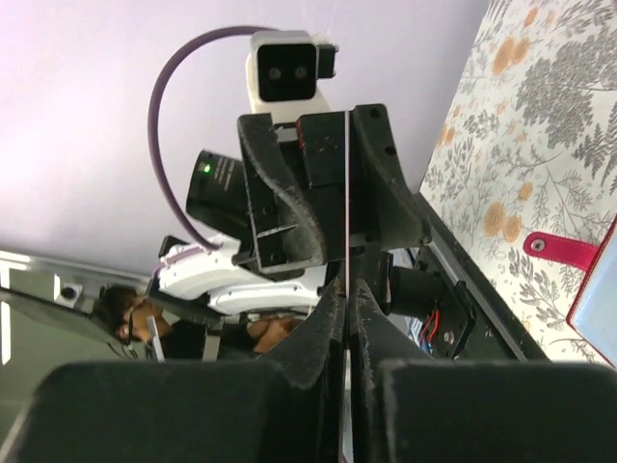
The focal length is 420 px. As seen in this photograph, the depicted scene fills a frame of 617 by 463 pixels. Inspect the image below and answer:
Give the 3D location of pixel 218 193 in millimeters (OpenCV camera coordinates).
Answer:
(-70, -30, 340)

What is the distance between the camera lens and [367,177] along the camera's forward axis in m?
0.27

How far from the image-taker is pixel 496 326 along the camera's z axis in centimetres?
39.6

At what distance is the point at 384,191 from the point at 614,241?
168 millimetres

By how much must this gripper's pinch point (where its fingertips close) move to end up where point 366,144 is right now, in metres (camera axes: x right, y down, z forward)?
(0.023, -0.076, 0.119)

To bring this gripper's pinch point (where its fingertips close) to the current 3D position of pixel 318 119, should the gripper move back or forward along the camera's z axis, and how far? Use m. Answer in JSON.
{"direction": "forward", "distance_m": 0.138}

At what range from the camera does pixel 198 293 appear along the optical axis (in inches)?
22.21

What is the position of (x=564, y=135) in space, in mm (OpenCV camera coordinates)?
(231, -87, 354)

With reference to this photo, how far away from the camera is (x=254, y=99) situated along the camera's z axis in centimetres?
29.8

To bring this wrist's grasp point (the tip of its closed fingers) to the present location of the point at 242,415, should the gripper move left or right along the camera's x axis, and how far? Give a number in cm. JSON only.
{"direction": "left", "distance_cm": 2.0}

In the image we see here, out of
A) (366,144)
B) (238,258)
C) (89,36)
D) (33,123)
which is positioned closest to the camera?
(366,144)

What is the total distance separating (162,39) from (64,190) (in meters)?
0.32

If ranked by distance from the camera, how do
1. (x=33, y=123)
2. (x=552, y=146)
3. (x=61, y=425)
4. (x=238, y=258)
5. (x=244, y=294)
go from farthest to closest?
(x=33, y=123), (x=244, y=294), (x=238, y=258), (x=552, y=146), (x=61, y=425)

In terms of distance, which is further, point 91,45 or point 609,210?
point 91,45

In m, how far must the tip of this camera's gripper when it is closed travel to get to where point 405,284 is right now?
0.38

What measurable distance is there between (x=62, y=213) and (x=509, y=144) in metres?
0.76

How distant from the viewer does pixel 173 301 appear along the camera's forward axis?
22.40 inches

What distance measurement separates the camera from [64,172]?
773 millimetres

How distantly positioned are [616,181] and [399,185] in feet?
0.60

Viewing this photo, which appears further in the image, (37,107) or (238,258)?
(37,107)

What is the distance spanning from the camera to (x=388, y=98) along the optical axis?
2.391ft

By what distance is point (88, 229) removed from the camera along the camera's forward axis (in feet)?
2.69

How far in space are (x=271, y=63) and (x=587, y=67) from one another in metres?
0.28

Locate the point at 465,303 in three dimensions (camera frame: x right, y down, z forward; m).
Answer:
(0.179, 0.082, 0.459)

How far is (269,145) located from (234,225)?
0.12 meters

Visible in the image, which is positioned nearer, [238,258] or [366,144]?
[366,144]

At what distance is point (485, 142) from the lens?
50.1cm
